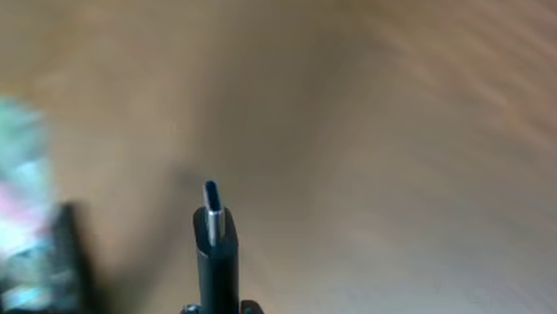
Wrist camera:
Query: How far is the point at 210,68 away from the point at 207,43?
A: 0.057 m
B: 0.037 m
C: 0.088 m
D: 0.137 m
Result: B
Query: How far is the point at 507,117 away from the point at 100,198?
A: 0.137 m
B: 0.313 m
C: 0.207 m
D: 0.473 m
Result: D
Query: How far is the point at 283,51 away from the point at 39,29?
A: 5.587 m
B: 0.597 m
C: 2.651 m
D: 1.257 m
Result: B
Query: Which of the two, the point at 507,117 or the point at 283,51, is further from the camera?
A: the point at 507,117
B: the point at 283,51
Result: B
Query: Less than 0.6 m between the lens and the point at 39,29?
A: Yes
B: No
Result: B
Query: Please tell me the depth of the point at 210,68 as seen from the camera.
A: 0.252 m
B: 2.218 m
C: 0.521 m
D: 1.075 m
Result: C
Query: How far does the camera sit from the point at 540,65?
A: 0.641 m
B: 0.293 m
C: 3.072 m
D: 1.404 m
Result: B
